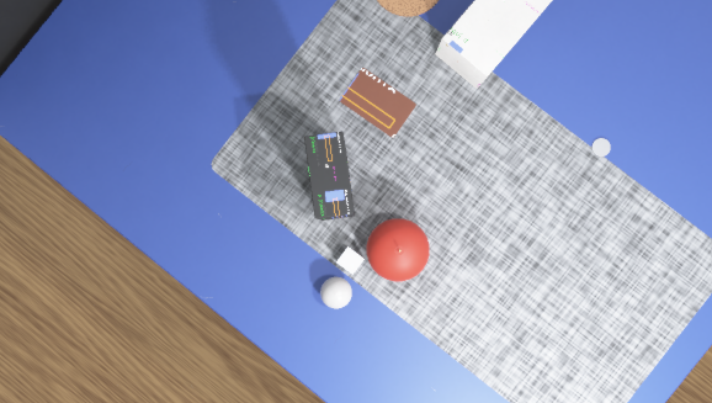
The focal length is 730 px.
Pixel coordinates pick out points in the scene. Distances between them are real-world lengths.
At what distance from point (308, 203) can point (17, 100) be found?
0.406 m

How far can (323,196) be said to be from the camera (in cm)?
77.3

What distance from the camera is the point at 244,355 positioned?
71.12 inches

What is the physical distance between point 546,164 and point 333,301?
324mm

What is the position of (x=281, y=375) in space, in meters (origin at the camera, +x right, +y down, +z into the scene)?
(-0.187, 0.434, 1.804)

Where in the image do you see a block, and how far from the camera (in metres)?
(350, 260), 0.906 metres

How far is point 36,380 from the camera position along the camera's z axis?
1.807m

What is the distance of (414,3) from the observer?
94.2 centimetres

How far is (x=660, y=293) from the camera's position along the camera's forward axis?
0.930m

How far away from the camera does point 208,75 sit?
3.099ft

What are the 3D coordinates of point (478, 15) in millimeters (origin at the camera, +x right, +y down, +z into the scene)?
(145, -220, 866)

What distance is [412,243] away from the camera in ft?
2.838

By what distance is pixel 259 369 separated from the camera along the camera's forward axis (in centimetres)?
180.5

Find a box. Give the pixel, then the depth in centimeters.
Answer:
(493, 24), 86.5 centimeters

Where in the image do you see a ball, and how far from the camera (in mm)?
(335,292), 893 mm

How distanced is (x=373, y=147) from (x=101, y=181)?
1.174ft
